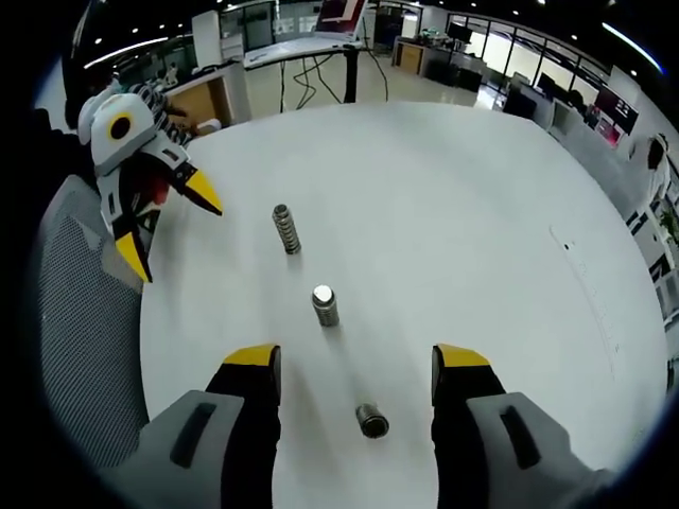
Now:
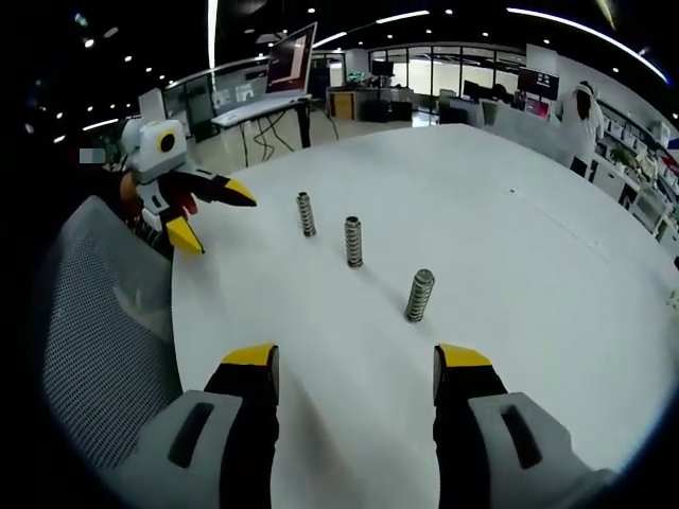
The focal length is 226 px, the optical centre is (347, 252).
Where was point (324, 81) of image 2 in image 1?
[395, 29]
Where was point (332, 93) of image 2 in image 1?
[401, 43]
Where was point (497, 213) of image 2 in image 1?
[535, 273]
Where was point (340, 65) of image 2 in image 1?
[415, 18]
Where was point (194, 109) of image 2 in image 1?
[252, 34]
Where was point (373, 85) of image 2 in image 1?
[447, 46]
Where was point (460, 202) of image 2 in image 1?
[500, 241]
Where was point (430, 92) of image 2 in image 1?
[503, 71]
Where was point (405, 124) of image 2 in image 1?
[469, 96]
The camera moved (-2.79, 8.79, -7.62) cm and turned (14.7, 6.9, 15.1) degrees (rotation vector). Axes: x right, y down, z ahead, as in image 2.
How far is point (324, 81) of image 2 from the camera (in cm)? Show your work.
Match in image 1: (395, 29)
Lens distortion: too large to triangulate
Depth ≈ 421.5 cm
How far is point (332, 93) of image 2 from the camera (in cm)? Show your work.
Match in image 1: (401, 43)
Lens distortion: too large to triangulate
Depth ≈ 395.4 cm
